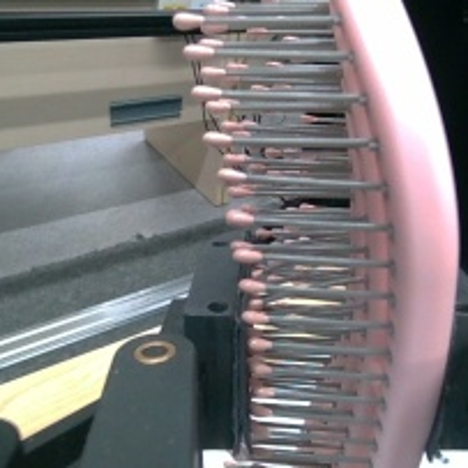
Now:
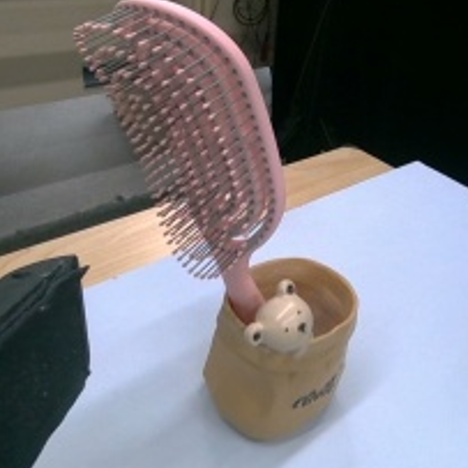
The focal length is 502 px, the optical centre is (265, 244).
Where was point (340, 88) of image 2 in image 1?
hidden
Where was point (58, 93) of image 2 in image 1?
[84, 131]
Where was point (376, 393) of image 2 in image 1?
out of view
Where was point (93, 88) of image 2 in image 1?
[119, 126]
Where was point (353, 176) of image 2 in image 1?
hidden
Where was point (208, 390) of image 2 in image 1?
out of view
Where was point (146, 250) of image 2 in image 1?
hidden
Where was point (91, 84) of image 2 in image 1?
[117, 122]
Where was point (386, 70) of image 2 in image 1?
hidden
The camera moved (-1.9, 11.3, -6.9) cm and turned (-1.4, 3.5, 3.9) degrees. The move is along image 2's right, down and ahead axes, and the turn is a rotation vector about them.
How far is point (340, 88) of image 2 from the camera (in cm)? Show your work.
Same point in image 1: hidden, so can't triangulate
Depth: about 150.1 cm
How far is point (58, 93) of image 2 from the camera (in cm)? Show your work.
Same point in image 1: (84, 131)
Lens distortion: small
Corrected for the turn = (84, 131) rotated by (1.4, -3.5, -3.9) degrees = (39, 129)
Parallax in y = 129 - 93 = 36 px
Pixels from centre = 129 - 244 = -115 px
Depth = (focal length * move down - pixels from centre * move ahead) / parallax = (502 * 11.3 - (-115) * (-6.9)) / 36 = (5672.6 - 793.5) / 36 = 4879.1 / 36 = 135.5 cm
